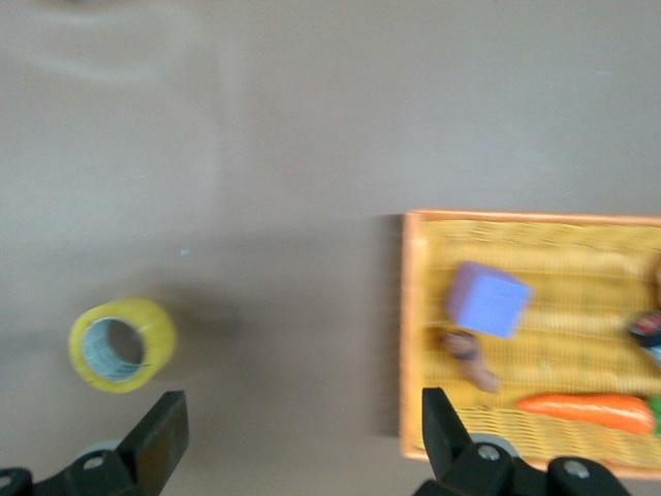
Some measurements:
Operator: How do point column 523, row 225 and point column 18, row 439 compare, which is closer to the camera? Use a full sentence.
Robot: Of point column 18, row 439 and point column 523, row 225, the one nearer the lens is point column 523, row 225.
Operator: Need depth of point column 576, row 87 from the camera. (Unit: mm) Use a full sentence.
Robot: Along the camera's viewing axis, point column 576, row 87 is 460 mm out.
Operator: How far does point column 273, row 205 lie from the point of view of this shot? (Unit: mm) Use a full sentence.
Robot: From where the picture was taken, point column 273, row 205 is about 493 mm away.
Operator: Is point column 49, row 259 at less than 1000 mm from the camera?
Robot: Yes.
Operator: What is the depth value of point column 425, row 158? (Unit: mm) Use a full sentence.
Robot: The scene depth at point column 425, row 158 is 477 mm.
Operator: camera to point column 43, row 227 distance pls
(Unit: mm) Use a full sentence.
Robot: The z-distance from the camera to point column 43, row 227 is 515 mm.
